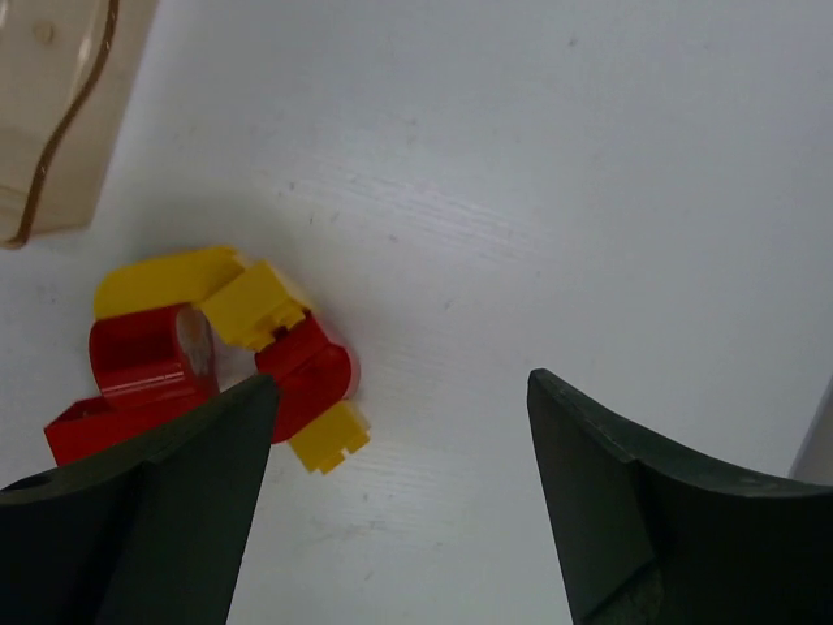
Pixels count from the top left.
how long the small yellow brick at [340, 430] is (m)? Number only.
0.034

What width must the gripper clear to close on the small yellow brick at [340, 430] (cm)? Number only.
2.1

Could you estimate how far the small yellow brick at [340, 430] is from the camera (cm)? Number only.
23.7

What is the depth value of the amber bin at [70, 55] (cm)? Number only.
22.2

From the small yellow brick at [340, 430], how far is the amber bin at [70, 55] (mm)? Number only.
203

